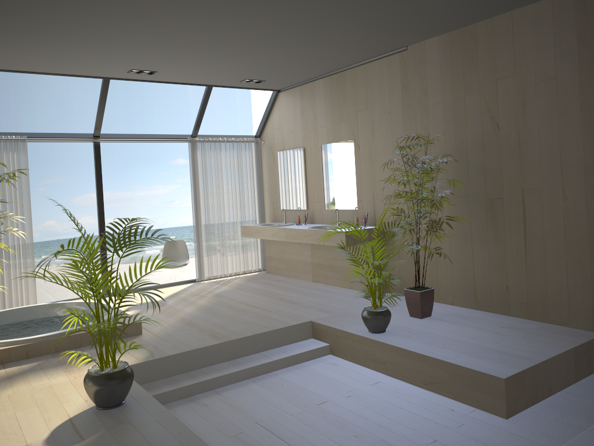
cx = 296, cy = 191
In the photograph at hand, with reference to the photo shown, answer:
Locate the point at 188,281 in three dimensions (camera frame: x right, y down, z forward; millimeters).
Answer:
(-1565, 1298, 7430)

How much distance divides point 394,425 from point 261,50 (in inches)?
149

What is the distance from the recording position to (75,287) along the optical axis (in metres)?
3.08

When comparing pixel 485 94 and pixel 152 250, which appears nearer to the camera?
pixel 485 94

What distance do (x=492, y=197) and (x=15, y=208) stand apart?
533 centimetres

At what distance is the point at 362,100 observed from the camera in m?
6.20

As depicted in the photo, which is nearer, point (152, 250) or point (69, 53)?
point (69, 53)

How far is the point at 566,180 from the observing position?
425 centimetres

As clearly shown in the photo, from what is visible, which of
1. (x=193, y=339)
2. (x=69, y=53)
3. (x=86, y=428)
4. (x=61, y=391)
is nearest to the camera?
(x=86, y=428)

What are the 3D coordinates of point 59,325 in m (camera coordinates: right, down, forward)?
(-2.45, 1.37, 5.30)

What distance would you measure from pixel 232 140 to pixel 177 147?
10.2 metres

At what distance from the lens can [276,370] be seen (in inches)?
174

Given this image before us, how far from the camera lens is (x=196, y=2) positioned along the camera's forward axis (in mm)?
3933

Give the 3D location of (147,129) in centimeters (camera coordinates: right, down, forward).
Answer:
(-500, -210, 1713)

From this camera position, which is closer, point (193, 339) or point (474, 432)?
point (474, 432)

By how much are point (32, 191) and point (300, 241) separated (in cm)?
1211

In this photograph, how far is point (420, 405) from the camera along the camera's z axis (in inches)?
141

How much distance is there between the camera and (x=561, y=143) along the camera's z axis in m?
4.27

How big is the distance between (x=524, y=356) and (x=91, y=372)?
9.61ft

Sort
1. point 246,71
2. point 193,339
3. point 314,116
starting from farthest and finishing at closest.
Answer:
point 314,116 > point 246,71 > point 193,339

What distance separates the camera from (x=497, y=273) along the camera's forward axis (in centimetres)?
482

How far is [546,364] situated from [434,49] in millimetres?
3174

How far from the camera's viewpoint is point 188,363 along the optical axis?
4.24m
